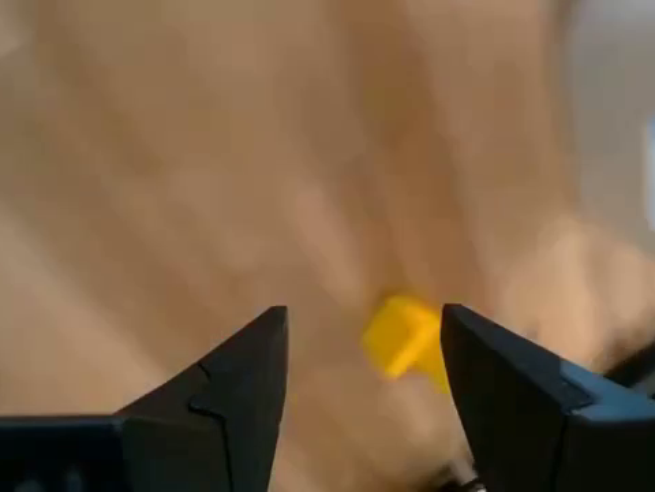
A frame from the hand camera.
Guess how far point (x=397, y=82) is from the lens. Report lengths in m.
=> The camera is 0.178 metres from point (x=397, y=82).
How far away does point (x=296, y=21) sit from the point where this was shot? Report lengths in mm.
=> Around 155 millimetres.
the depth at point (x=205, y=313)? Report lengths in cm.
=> I'd say 19.1 centimetres.
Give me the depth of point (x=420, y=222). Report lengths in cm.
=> Estimated at 21.1 centimetres.
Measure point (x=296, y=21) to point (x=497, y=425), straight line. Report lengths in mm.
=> 141 millimetres
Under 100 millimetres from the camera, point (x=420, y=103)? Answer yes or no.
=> no
